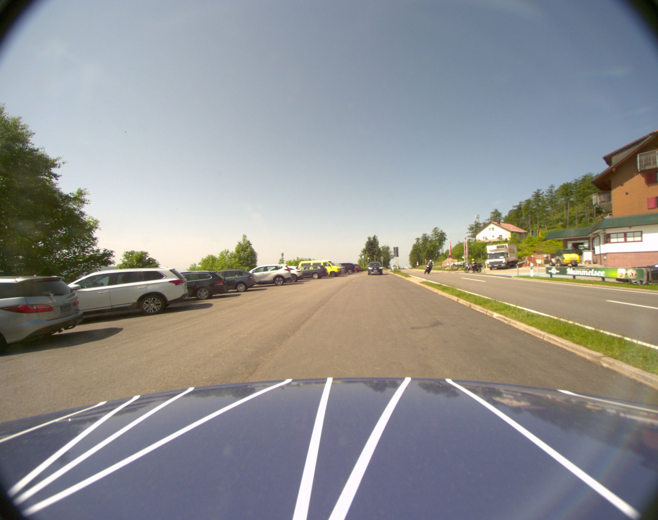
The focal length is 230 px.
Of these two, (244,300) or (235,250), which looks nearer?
(244,300)

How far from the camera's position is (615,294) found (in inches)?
384

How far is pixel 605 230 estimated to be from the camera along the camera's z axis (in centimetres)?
2861

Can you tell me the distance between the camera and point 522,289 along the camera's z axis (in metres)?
11.9

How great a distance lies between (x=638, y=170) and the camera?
1060 inches

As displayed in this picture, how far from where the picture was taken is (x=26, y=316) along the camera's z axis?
4733 mm

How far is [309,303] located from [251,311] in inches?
90.9

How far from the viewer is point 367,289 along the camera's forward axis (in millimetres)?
13579

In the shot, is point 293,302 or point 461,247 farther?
point 461,247

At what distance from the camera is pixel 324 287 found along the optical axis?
15806 millimetres

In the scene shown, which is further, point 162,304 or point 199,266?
point 199,266

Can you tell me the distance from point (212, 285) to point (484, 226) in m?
88.6

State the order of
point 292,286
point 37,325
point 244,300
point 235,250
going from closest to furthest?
point 37,325 < point 244,300 < point 292,286 < point 235,250

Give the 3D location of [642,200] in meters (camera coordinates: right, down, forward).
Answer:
(36.51, -7.20, 27.00)

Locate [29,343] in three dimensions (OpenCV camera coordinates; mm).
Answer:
(-6113, 1642, 4703)

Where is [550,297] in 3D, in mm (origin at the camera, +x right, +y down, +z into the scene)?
(8832, 1400, 9259)

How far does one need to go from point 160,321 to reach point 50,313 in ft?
8.68

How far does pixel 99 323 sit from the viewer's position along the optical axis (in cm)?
794

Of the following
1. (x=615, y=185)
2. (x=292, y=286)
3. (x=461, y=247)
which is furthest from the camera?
(x=461, y=247)

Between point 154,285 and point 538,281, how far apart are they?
22.1 m

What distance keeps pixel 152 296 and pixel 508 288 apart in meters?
16.2

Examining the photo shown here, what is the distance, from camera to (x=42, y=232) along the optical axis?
10956mm

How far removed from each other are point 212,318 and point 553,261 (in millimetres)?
43219
